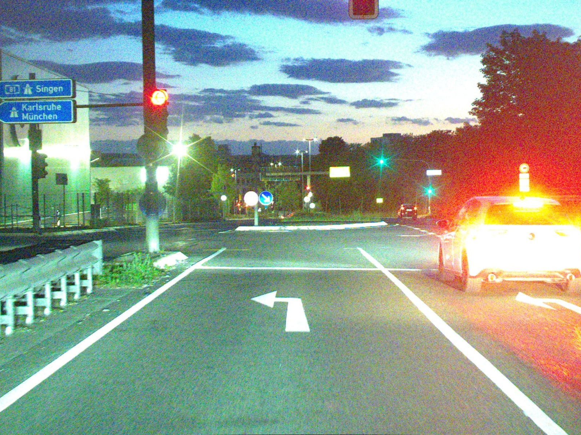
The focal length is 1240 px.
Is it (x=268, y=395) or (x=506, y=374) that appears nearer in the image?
(x=268, y=395)

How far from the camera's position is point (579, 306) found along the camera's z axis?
1646 centimetres

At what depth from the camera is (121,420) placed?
27.0 ft

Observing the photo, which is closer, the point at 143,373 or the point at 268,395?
the point at 268,395

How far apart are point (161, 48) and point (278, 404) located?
19.1m

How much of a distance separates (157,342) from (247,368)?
6.30 ft

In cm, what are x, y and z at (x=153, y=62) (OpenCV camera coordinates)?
(-298, -335, 2704)

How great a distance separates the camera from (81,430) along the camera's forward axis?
25.7ft

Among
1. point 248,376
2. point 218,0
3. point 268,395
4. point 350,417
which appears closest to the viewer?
point 350,417

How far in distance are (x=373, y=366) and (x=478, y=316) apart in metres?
4.52

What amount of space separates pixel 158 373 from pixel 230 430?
8.34 feet

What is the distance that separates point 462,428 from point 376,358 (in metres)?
3.31

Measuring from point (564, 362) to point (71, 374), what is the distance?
4.35 metres

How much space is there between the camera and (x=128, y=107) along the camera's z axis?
5448 centimetres

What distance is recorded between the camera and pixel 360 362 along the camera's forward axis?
11.0m

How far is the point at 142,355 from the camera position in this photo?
448 inches

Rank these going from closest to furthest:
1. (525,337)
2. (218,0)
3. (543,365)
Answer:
(543,365)
(525,337)
(218,0)

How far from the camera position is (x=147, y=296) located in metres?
17.6

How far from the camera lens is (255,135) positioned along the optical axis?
53.5m

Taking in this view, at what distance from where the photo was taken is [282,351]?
1168 cm

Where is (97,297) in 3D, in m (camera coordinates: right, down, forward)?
(-2.68, 1.10, 17.27)

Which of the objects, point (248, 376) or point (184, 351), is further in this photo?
point (184, 351)

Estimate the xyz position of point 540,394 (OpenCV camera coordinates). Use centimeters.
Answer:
(188, 132, 936)
